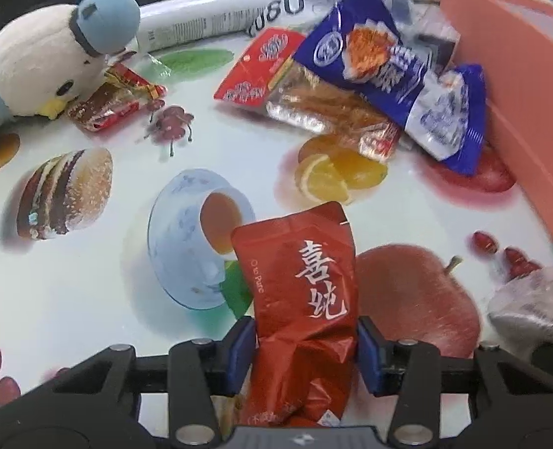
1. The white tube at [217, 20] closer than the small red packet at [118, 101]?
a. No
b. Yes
a
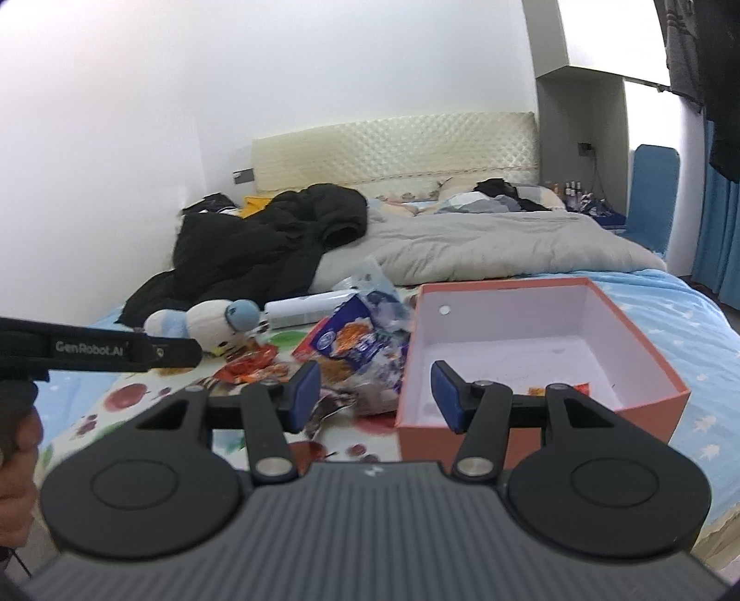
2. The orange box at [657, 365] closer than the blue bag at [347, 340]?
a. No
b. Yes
b
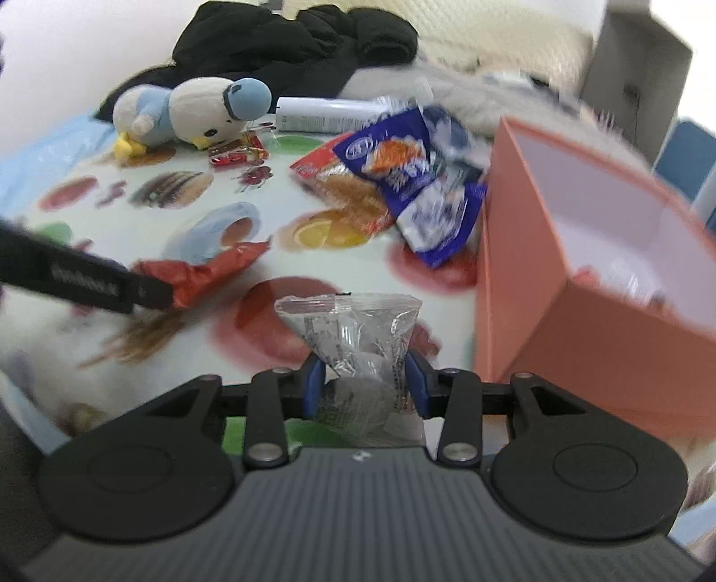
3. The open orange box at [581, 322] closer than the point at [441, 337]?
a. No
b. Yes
b
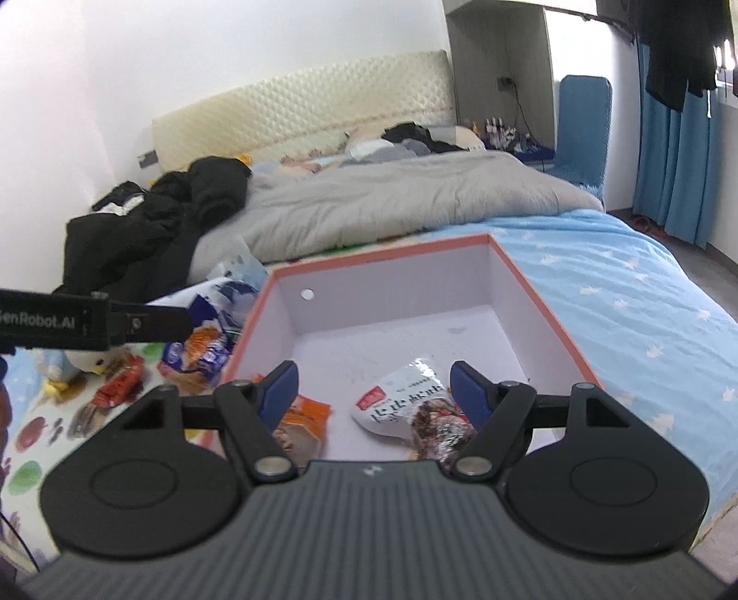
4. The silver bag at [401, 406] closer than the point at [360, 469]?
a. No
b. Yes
a
